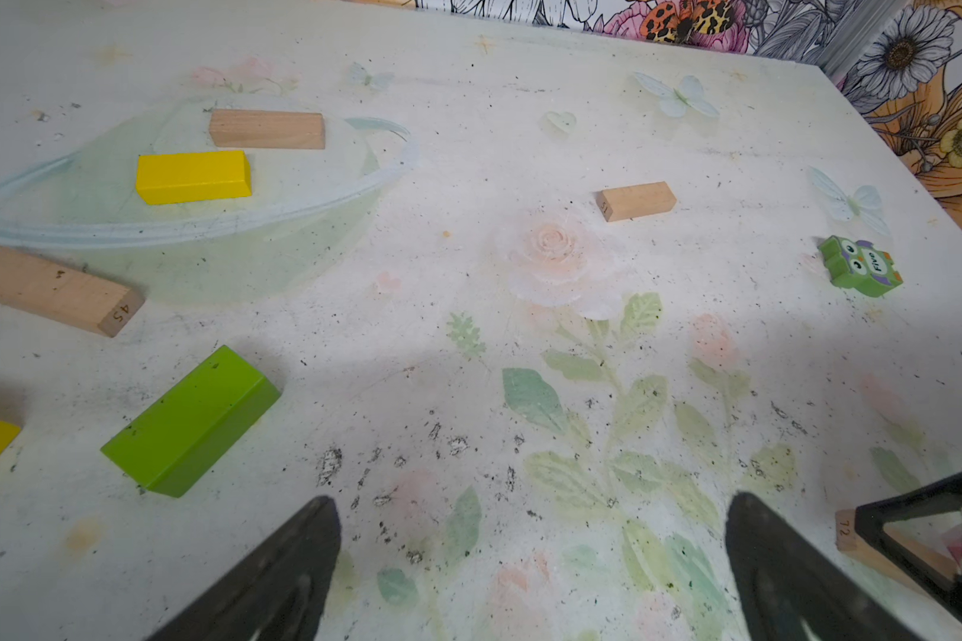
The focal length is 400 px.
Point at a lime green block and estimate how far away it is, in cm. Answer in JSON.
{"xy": [165, 450], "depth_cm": 18.3}
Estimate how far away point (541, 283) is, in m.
0.314
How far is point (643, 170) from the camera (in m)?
0.416
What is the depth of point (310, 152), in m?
0.326
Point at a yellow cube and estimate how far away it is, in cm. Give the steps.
Position in the image: (180, 176)
Edges: (191, 153), (194, 200)
Apparent span = √((194 - 191)² + (200 - 153)²) = 47 px
Physical span ≈ 3.2 cm
Distance = focal length · physical span / apparent span = 400 · 3.2 / 47 = 27.2 cm
